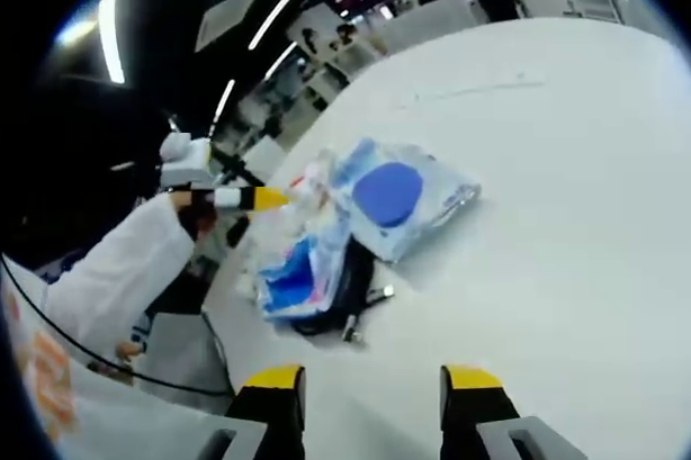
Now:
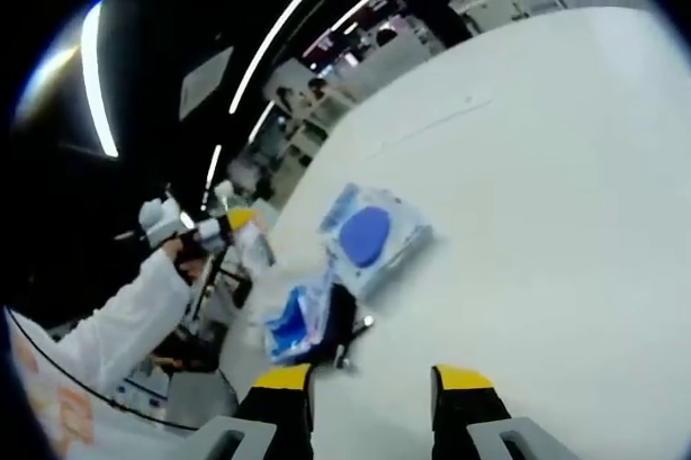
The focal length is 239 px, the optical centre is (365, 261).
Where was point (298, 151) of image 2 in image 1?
[314, 93]
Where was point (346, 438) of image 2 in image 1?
[343, 421]
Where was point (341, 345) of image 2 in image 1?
[352, 316]
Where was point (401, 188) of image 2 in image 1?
[440, 145]
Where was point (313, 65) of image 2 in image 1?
[344, 13]
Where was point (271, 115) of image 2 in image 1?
[292, 55]
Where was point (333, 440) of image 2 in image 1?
[328, 420]
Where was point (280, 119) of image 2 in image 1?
[300, 60]
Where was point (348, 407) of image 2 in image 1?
[350, 387]
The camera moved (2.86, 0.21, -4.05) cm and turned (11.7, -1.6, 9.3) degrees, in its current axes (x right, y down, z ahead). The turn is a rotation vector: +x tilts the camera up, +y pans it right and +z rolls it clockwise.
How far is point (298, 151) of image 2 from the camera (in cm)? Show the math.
Match in image 1: (314, 93)
Lens distortion: too large to triangulate
Estimated depth ≈ 393.5 cm
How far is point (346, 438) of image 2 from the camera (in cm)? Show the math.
Match in image 1: (343, 421)
Lens distortion: too large to triangulate
Estimated depth ≈ 17.8 cm
